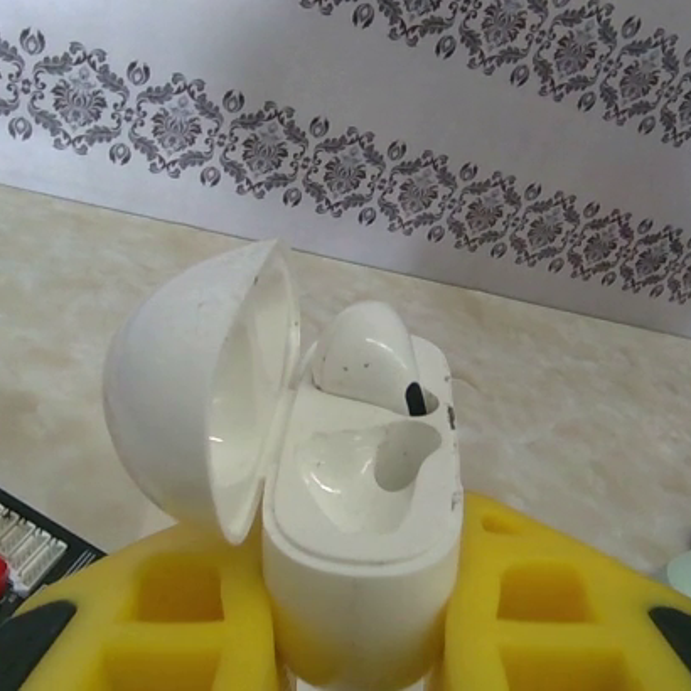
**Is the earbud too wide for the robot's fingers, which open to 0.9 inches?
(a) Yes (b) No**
(b)

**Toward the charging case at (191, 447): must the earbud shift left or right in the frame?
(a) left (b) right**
(a)

